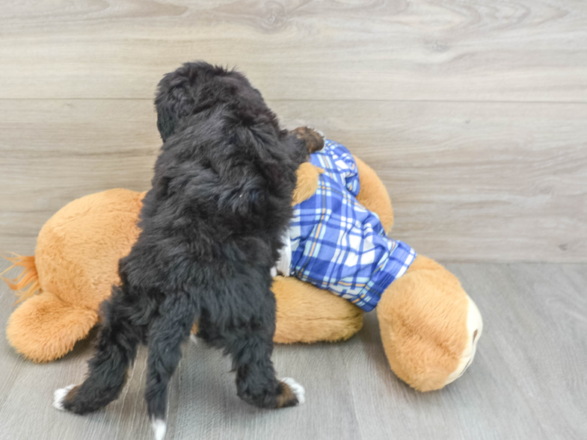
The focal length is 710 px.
**Question:** distance pixel (x=170, y=22) and the stuffed teddy bear seen at (x=301, y=308)
(in mm)
**Answer:** 342 millimeters.

**Question:** distance pixel (x=431, y=119) and the black puppy seen at (x=204, y=244)
(in mm)
**Answer:** 373 millimeters.

**Question:** distance pixel (x=3, y=79) and pixel (x=336, y=96)
(in mm)
**Answer:** 382 millimeters.

**Question:** What distance is the stuffed teddy bear seen at (x=301, y=308) from the camera at, in mm?
**Answer:** 717 millimeters.

**Question:** Would pixel (x=336, y=96) be more than 400 millimeters from the camera in this shot?
**Answer:** Yep.

**Question:** Camera-to-black puppy range, in mm?
**Answer:** 585 millimeters.

**Question:** Is pixel (x=3, y=79) out past 300 millimeters from the camera?
**Answer:** Yep.

**Question:** Estimate the camera's range to pixel (x=170, y=22). (in mm)
**Answer:** 778 millimeters.

